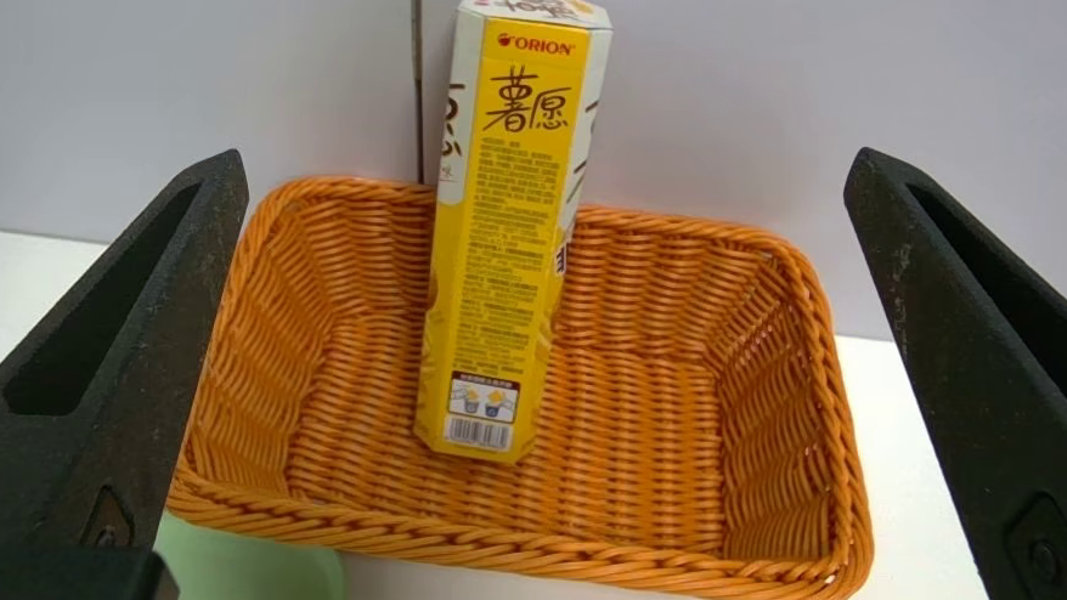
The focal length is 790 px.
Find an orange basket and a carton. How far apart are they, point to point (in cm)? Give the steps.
Orange basket: at (682, 491), depth: about 39.8 cm
Carton: at (531, 38), depth: about 29.8 cm
Difference in the image plane: about 22.4 cm
Depth difference = 39.8 - 29.8 = 10.0 cm
Total distance = sqrt(difference in the image plane^2 + depth difference^2) = sqrt(22.4^2 + 10.0^2) = 24.5 cm
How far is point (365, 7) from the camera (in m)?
0.38
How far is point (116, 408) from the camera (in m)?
0.07
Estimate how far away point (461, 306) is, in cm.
34.8
